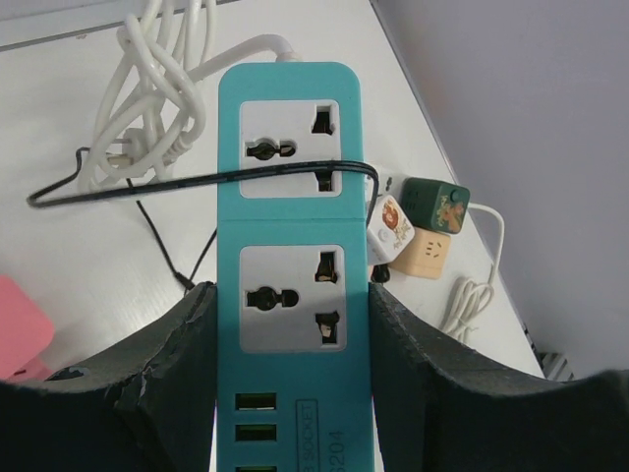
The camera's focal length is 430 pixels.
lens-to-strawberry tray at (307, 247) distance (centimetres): no strawberry tray in view
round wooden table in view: no
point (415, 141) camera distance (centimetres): 63
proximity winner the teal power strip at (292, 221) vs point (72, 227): teal power strip at (292, 221)
